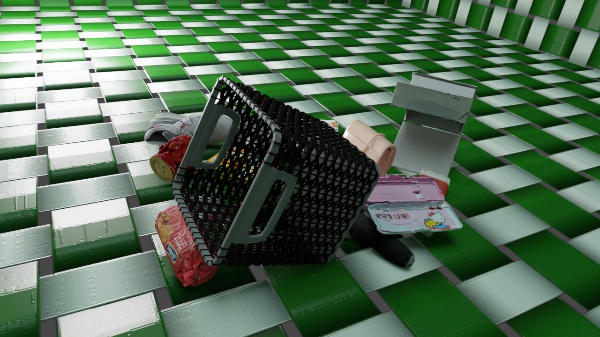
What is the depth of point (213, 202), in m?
0.90
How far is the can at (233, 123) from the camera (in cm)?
122.1
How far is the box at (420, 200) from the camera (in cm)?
89.6
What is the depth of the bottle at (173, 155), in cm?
100.8
